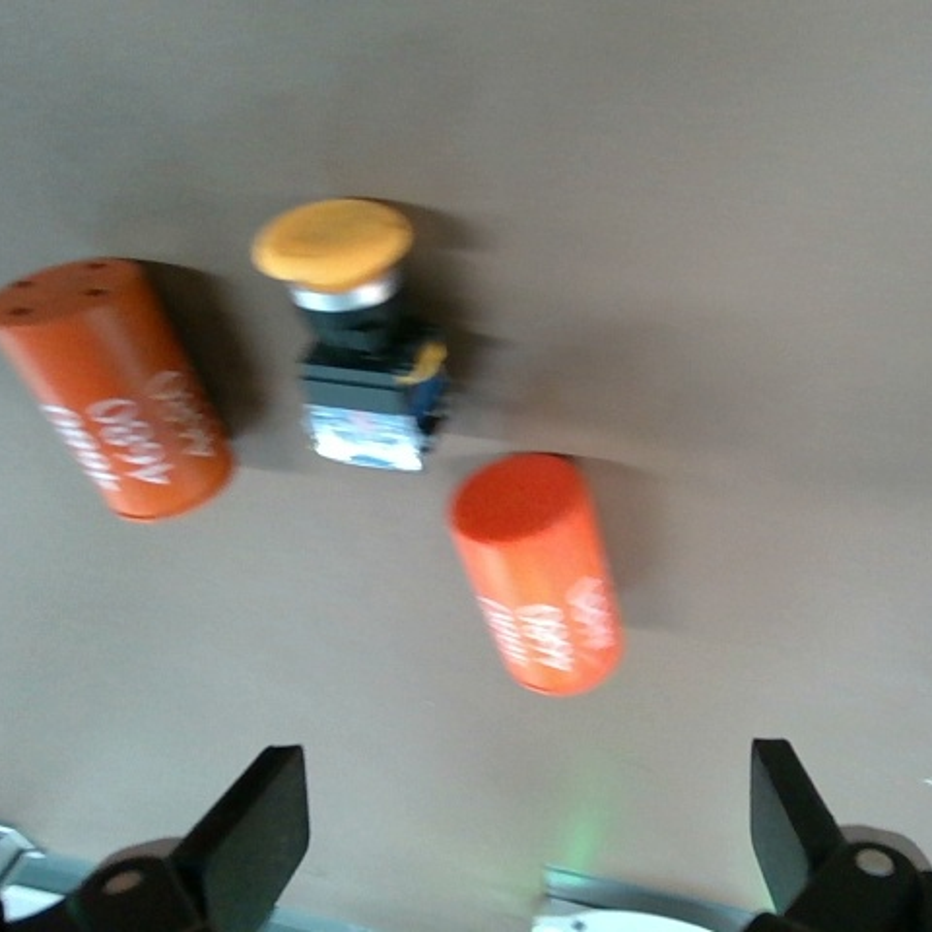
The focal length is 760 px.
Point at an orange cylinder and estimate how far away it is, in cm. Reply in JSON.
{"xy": [80, 329], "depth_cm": 22.2}
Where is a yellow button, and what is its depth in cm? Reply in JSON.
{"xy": [331, 247], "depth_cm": 19.9}
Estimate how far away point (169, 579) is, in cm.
36.7
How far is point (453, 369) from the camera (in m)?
0.248
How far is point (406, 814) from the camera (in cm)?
50.1
